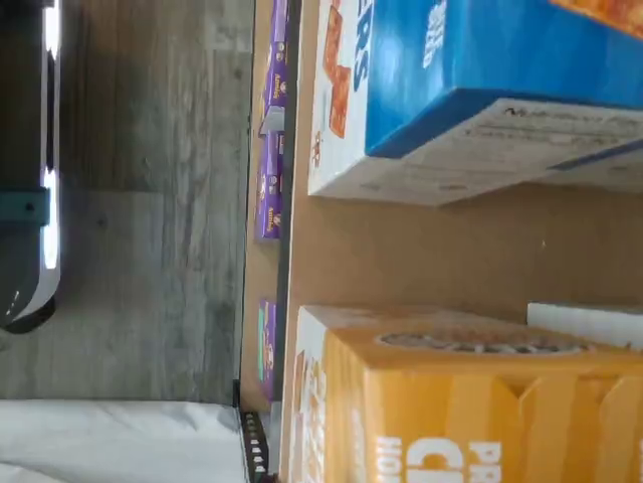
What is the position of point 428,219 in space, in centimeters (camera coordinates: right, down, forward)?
(5.5, -1.8, 33.7)

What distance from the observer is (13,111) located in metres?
0.668

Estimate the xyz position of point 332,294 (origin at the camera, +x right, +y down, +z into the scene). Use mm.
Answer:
(1, 23, 327)

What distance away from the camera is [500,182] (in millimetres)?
237

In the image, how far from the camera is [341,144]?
0.239 meters

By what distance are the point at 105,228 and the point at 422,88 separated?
0.942 m

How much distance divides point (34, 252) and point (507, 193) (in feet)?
1.755

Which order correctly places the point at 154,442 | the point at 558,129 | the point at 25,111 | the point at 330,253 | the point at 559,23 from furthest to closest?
the point at 154,442
the point at 25,111
the point at 330,253
the point at 558,129
the point at 559,23

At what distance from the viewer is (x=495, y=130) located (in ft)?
0.498

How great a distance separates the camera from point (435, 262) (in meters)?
0.337

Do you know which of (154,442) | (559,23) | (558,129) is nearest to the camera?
(559,23)

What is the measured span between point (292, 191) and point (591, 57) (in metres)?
0.224

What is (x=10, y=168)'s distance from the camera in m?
0.667

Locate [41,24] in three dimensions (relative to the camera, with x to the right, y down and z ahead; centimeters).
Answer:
(-31.9, -25.2, 67.5)

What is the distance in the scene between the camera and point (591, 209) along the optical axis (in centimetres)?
35.6

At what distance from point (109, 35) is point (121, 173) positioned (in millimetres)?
228

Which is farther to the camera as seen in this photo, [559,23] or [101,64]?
[101,64]

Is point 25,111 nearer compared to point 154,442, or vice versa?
point 25,111

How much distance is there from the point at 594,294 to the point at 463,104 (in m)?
0.263

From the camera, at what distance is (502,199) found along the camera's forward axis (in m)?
0.345

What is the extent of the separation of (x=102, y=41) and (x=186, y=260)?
0.383 m

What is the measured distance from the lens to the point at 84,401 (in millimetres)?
969
